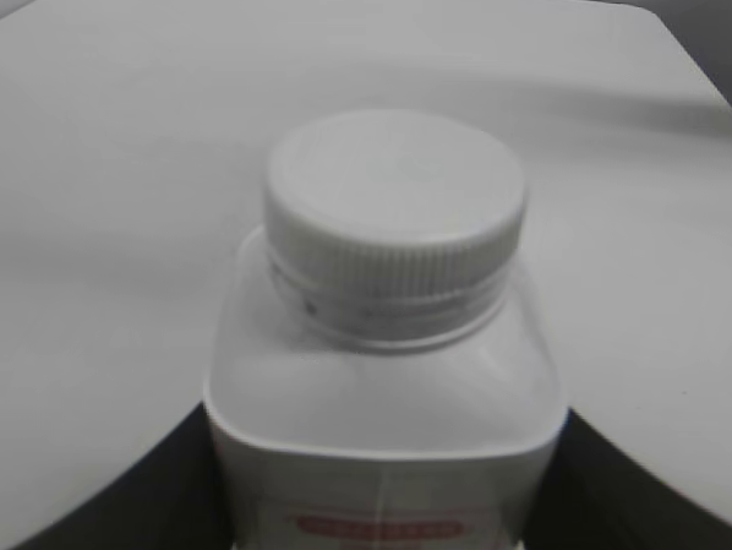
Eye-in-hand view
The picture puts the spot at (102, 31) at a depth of 48 centimetres.
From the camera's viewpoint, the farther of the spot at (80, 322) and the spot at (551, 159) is the spot at (551, 159).
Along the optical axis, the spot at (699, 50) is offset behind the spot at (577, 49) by 15 centimetres.
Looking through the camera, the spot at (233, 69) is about 45 centimetres away.
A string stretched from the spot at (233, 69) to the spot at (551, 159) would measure 24 centimetres.
